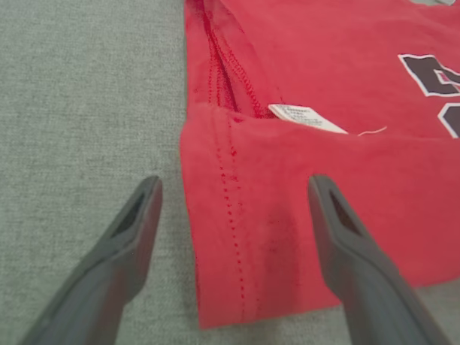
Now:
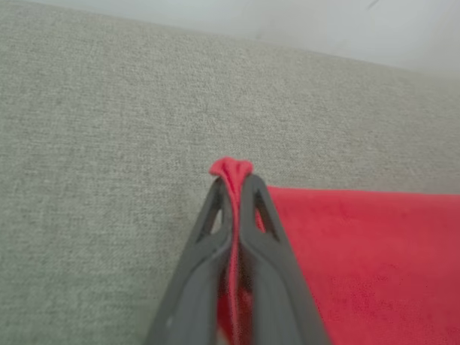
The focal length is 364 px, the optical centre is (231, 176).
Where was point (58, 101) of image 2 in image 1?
out of view
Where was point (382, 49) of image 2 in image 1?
out of view
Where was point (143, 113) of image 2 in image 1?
out of view
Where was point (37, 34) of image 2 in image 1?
out of view
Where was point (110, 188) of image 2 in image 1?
out of view
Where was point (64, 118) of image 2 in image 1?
out of view
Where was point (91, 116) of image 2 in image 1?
out of view
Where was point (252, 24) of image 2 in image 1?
out of view
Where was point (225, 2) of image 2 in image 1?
out of view
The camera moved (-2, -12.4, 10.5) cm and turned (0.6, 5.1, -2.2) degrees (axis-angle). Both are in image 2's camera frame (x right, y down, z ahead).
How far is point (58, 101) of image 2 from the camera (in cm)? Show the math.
Same point in image 1: out of view, so can't triangulate
Depth by eye ≈ 15.8 cm
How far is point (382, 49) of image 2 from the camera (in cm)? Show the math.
Same point in image 1: out of view, so can't triangulate
Depth by eye ≈ 47.5 cm
